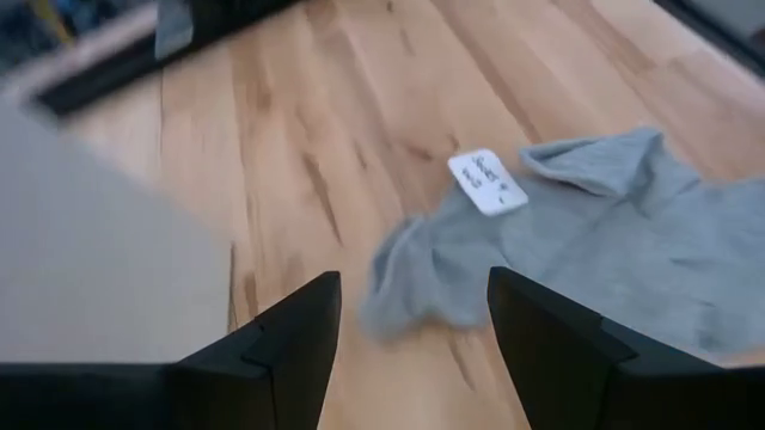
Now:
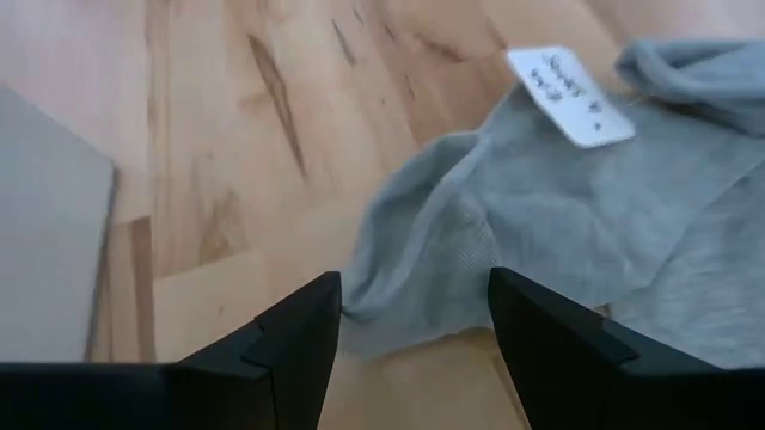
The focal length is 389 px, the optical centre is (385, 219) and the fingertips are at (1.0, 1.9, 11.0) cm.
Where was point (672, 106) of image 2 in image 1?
[553, 182]
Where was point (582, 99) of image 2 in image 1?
[497, 182]
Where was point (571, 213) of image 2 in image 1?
[486, 253]
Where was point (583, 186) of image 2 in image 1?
[496, 236]
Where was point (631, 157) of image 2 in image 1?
[525, 215]
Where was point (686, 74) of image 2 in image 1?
[546, 165]
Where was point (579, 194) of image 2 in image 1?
[493, 240]
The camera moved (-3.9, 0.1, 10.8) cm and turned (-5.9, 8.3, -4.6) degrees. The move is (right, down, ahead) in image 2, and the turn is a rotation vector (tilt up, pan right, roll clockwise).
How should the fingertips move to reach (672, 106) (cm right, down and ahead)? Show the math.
In image 1: (553, 182)
Lens distortion: small
Corrected for the turn = (553, 182) rotated by (5.9, -8.3, 4.6) degrees = (495, 155)
Shift in x = 495 - 672 = -177 px
Pixels from centre = 495 - 385 = 110 px
Depth = (focal length * move right - pixels from centre * move ahead) / shift = (389 * (-3.9) - 110 * 10.8) / (-177) = (-1517.1 - 1188) / (-177) = -2705.1 / (-177) = 15.3 cm
Right of the camera = (x - centre x) * depth / focal length = (672 - 385) * 15.3 / 389 = 11.3 cm
Down from the camera = (y - centre y) * depth / focal length = (106 - 219) * 15.3 / 389 = -4.4 cm
From the fingertips = (right, down, depth) - fingertips = (11.3, -4.4, 15.3) - (1.0, 1.9, 11.0) = (10.3, -6.3, 4.3) cm
Would closing now pinch that exact spot? no
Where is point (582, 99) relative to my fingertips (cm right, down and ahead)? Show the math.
In image 1: (497, 182)
Lens distortion: small
Corrected for the turn = (497, 182) rotated by (5.9, -8.3, 4.6) degrees = (443, 150)
Shift in x = 443 - 582 = -139 px
Pixels from centre = 443 - 385 = 58 px
Depth = (focal length * move right - pixels from centre * move ahead) / shift = (389 * (-3.9) - 58 * 10.8) / (-139) = (-1517.1 - 626.4) / (-139) = -2143.5 / (-139) = 15.4 cm
Right of the camera = (x - centre x) * depth / focal length = (582 - 385) * 15.4 / 389 = 7.8 cm
Down from the camera = (y - centre y) * depth / focal length = (99 - 219) * 15.4 / 389 = -4.8 cm
From the fingertips = (right, down, depth) - fingertips = (7.8, -4.8, 15.4) - (1.0, 1.9, 11.0) = (6.8, -6.7, 4.4) cm
Would closing now pinch that exact spot? no
